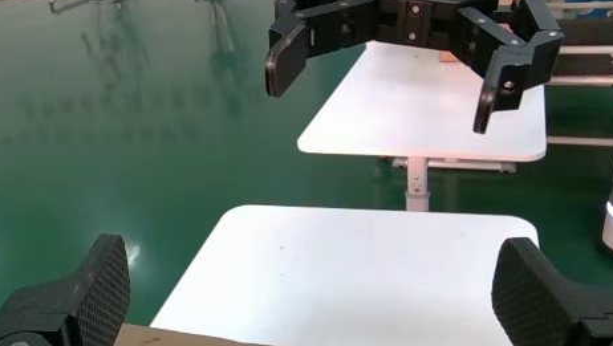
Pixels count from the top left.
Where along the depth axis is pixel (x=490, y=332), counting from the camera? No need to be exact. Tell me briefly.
0.80 m from the camera.
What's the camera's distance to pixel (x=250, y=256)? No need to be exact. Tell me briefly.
Somewhere near 0.99 m.
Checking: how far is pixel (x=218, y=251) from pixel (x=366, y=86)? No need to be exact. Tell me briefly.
That's roughly 0.86 m.
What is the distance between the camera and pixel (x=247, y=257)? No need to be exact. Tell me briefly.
Pixel (x=247, y=257) sits about 0.99 m away.
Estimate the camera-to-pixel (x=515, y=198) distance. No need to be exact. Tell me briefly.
Pixel (x=515, y=198) sits about 2.10 m away.
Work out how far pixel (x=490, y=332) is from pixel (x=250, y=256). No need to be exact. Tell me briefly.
Around 0.41 m.
